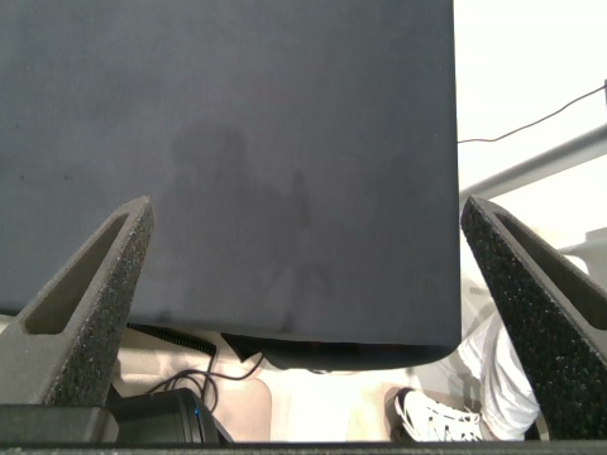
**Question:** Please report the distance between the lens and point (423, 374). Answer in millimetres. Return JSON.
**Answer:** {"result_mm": 1134}

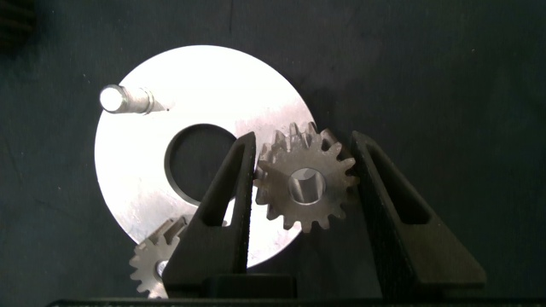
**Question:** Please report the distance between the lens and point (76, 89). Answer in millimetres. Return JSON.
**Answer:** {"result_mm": 171}

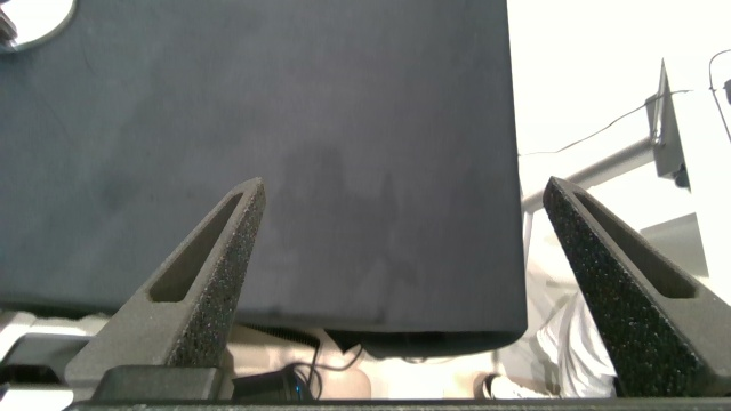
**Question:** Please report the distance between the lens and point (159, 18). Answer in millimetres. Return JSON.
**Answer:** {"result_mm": 407}

